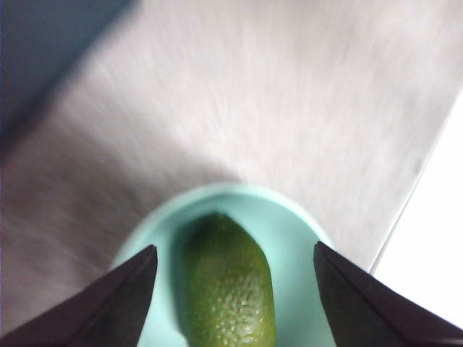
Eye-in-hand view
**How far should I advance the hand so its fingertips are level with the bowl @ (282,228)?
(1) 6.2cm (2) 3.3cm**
1

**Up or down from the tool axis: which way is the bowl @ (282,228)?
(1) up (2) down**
2

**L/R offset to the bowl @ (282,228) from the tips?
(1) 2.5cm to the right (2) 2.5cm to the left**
1

